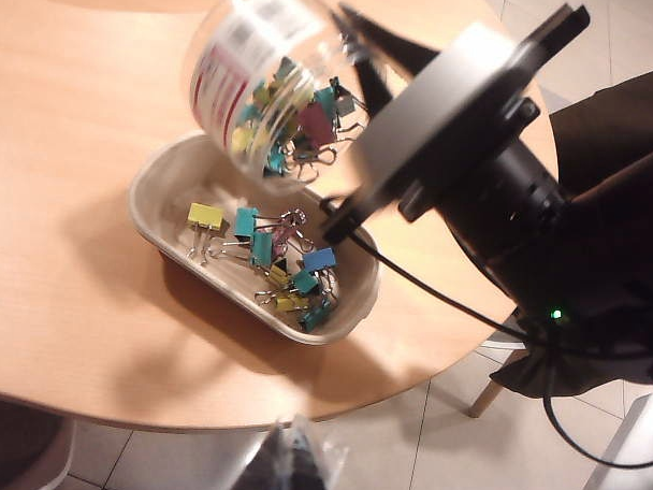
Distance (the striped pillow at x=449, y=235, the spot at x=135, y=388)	no striped pillow in this image
viewer distance to the spot at x=459, y=217	255 millimeters
the beige paper tray at x=149, y=203 distance from lens	352 millimeters
